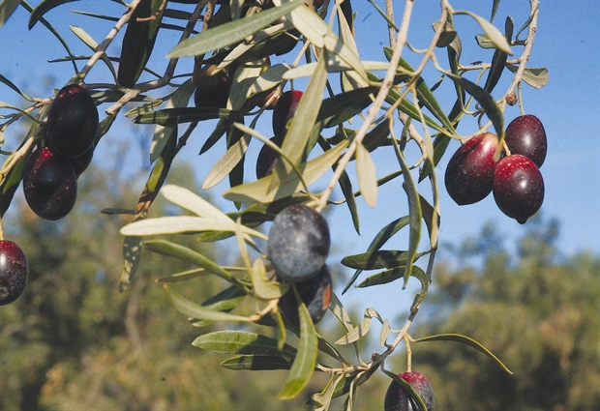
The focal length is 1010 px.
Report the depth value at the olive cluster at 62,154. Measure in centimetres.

35.1 centimetres.

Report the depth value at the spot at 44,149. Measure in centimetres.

35.3 centimetres.

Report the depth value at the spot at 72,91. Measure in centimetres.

34.3 centimetres.

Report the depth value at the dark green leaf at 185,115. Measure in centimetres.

35.4 centimetres.

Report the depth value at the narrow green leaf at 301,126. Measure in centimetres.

27.5 centimetres.

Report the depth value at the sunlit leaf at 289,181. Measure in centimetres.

27.7 centimetres.

